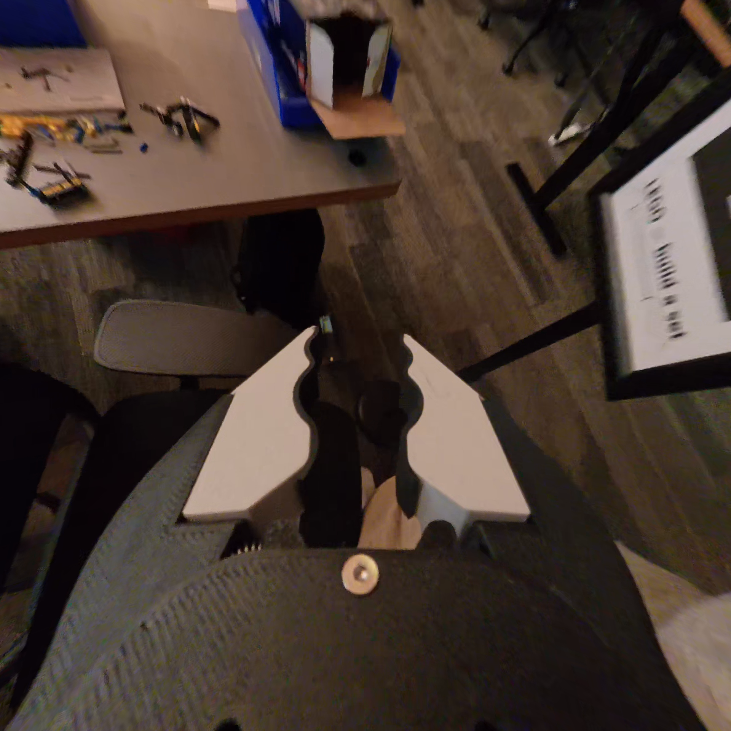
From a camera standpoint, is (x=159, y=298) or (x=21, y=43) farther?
(x=159, y=298)

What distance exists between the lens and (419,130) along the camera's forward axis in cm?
161.7

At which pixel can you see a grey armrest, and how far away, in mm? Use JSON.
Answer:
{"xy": [177, 340], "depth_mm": 387}

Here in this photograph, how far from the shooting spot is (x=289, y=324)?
1179 millimetres

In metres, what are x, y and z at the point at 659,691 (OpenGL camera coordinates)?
(0.040, -0.045, -0.042)

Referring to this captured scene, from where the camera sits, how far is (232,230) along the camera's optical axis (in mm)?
1231

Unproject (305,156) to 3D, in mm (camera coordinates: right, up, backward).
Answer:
(-105, 363, -532)

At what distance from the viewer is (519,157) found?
1729mm

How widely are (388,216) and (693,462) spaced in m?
1.802

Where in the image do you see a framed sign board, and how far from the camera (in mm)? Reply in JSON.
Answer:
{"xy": [664, 277], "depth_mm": 265}

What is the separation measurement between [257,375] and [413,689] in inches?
3.38

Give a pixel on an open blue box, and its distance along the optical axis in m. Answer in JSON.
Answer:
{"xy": [336, 67], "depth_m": 0.469}

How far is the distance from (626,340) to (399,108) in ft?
6.216

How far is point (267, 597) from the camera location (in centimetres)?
4.7

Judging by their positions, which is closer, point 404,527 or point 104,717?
point 104,717

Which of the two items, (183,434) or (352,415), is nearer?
(183,434)

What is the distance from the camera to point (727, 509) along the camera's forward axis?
1377 mm

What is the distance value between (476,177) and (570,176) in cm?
43.1

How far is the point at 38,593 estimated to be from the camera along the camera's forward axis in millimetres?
450

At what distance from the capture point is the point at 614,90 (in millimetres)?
2117
